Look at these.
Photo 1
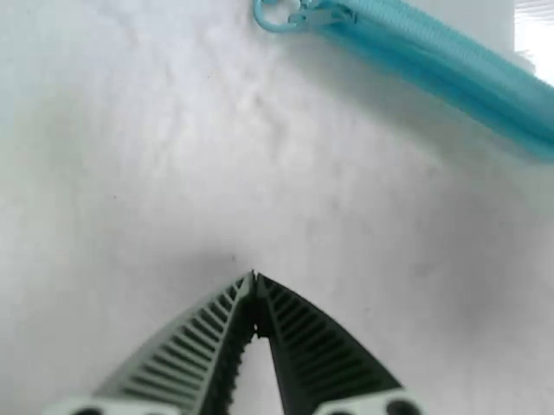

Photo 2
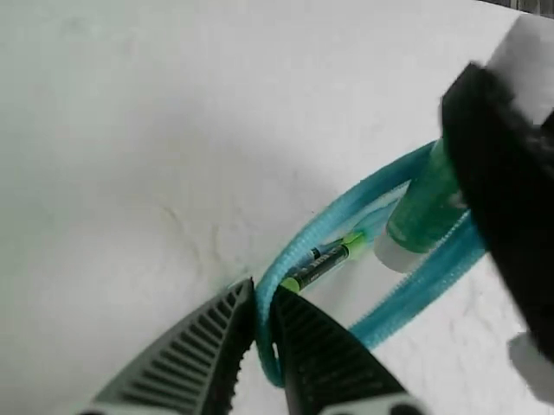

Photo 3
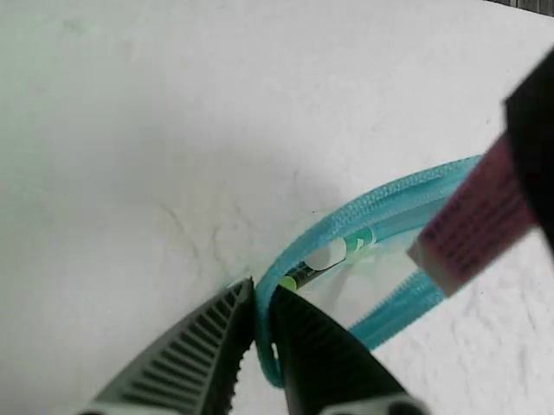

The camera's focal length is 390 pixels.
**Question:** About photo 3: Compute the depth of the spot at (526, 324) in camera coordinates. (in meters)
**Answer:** The distance between the camera and the spot at (526, 324) comes out to 0.303 metres.

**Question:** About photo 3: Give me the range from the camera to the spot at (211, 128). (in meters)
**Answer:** The camera sees the spot at (211, 128) at a depth of 0.335 metres.

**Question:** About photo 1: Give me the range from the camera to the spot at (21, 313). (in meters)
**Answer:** Looking through the camera, the spot at (21, 313) is about 0.173 metres away.

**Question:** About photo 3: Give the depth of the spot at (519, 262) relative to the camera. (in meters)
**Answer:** Relative to the camera, the spot at (519, 262) sits at a depth of 0.314 metres.

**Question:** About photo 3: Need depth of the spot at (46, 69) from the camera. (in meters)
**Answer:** The image puts the spot at (46, 69) at a depth of 0.346 metres.

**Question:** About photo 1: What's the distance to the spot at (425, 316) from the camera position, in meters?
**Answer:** The camera is separated from the spot at (425, 316) by 0.161 metres.

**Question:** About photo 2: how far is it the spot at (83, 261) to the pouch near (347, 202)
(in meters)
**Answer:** The straight-line distance between the spot at (83, 261) and the pouch near (347, 202) is 0.256 metres.

